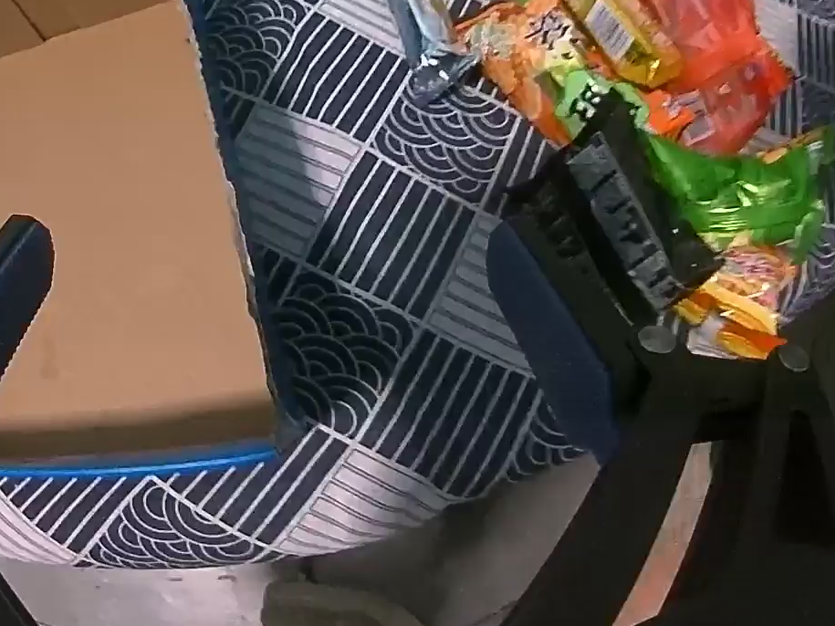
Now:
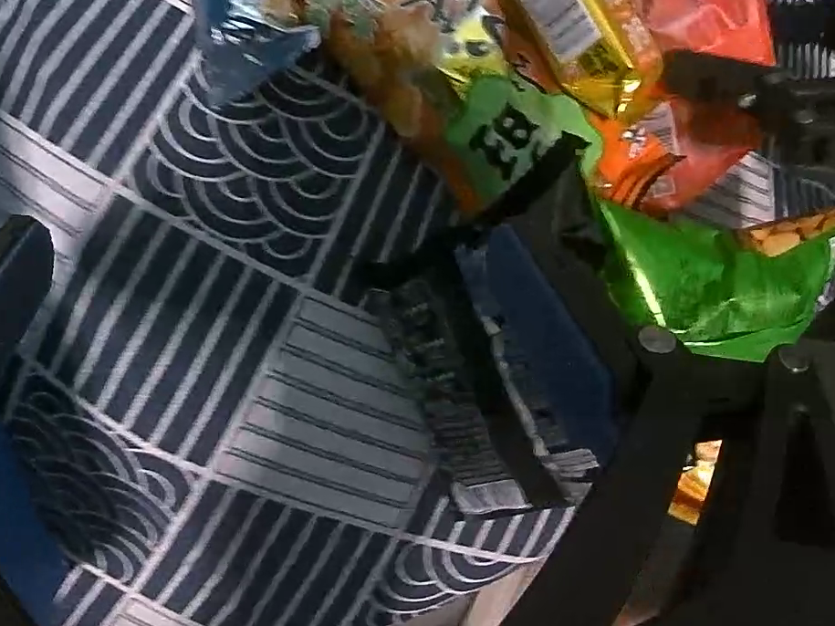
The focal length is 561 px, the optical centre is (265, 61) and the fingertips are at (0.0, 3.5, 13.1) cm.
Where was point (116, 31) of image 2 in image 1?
[357, 64]
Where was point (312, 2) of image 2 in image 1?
[474, 43]
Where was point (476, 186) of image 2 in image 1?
[571, 132]
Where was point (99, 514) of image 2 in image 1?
[340, 373]
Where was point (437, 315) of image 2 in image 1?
[558, 202]
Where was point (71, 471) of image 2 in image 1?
[324, 341]
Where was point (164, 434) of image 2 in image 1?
[396, 296]
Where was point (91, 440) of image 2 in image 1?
[346, 309]
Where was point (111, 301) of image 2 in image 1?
[364, 215]
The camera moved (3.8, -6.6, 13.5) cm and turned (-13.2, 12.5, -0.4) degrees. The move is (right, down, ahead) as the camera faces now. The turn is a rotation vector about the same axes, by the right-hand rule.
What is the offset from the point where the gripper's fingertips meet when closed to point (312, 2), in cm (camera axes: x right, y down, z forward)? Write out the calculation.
Same point in image 1: (474, 43)
Lens distortion: small
With the camera's turn undone = (474, 43) rotated by (13.2, -12.5, 0.4) degrees = (348, -84)
Shift in y = -84 - 2 = -86 px
Pixels from centre = -84 - 61 = -145 px
Depth = (focal length * move down - pixels from centre * move ahead) / shift = (561 * (-6.6) - (-145) * 13.5) / (-86) = (-3702.6 - (-1957.5)) / (-86) = -1745.1 / (-86) = 20.3 cm
Right of the camera = (x - centre x) * depth / focal length = (312 - 265) * 20.3 / 561 = 1.7 cm
Down from the camera = (y - centre y) * depth / focal length = (2 - 61) * 20.3 / 561 = -2.1 cm
Offset = (right, down, depth) - fingertips = (1.7, -2.1, 20.3) - (0.0, 3.5, 13.1) = (1.7, -5.6, 7.2) cm
If I closed now, would that point be between the fingertips? no
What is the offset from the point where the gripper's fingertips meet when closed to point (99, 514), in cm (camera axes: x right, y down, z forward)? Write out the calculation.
Same point in image 1: (340, 373)
Lens distortion: too large to triangulate
Depth by eye: about 14.5 cm
Right of the camera: about -6.0 cm
Down from the camera: about 16.2 cm
Offset = (right, down, depth) - fingertips = (-6.0, 16.2, 14.5) - (0.0, 3.5, 13.1) = (-6.0, 12.7, 1.4) cm
If I closed now, would that point be between the fingertips? no
